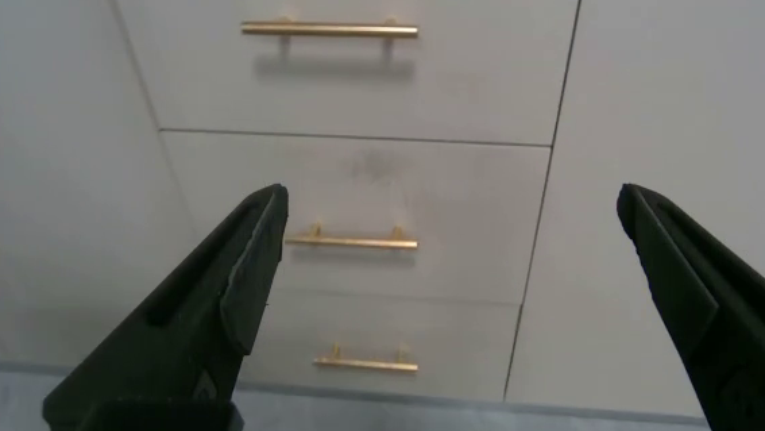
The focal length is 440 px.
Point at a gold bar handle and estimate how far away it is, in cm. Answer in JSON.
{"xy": [282, 26], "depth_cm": 37.6}
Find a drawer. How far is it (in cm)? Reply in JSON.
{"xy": [459, 84], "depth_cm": 41.2}
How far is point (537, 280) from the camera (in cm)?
57.3
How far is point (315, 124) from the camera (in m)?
0.449
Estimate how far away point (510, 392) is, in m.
0.758
